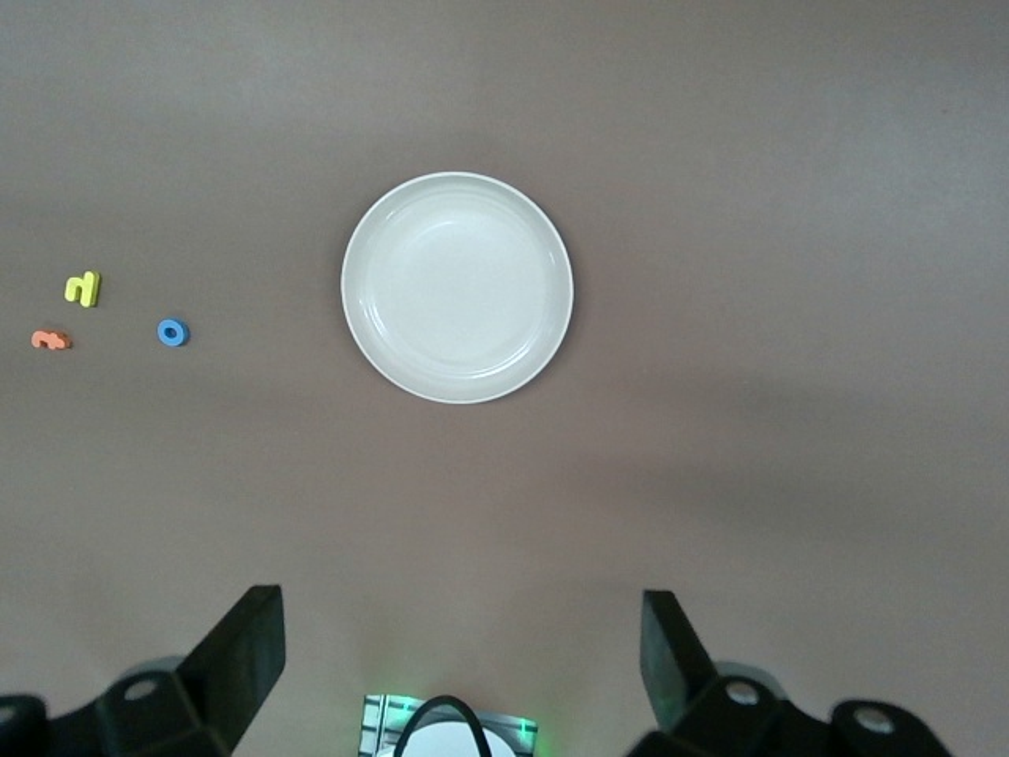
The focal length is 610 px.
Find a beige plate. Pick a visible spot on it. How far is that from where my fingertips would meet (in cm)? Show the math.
Where the fingertips would meet: at (468, 603), depth ≈ 16.4 cm
Beige plate: at (459, 287), depth ≈ 54.3 cm
Ahead = object depth - fingertip depth = 54.3 - 16.4 = 37.9 cm
Right of the fingertips ≈ -3.3 cm
Down from the fingertips ≈ -14.3 cm
Distance = √(ahead² + right² + down²) = √(37.9² + (-3.3)² + (-14.3)²) = 40.6 cm
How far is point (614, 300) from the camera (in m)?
0.55
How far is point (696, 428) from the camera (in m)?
0.57
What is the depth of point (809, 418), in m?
0.57
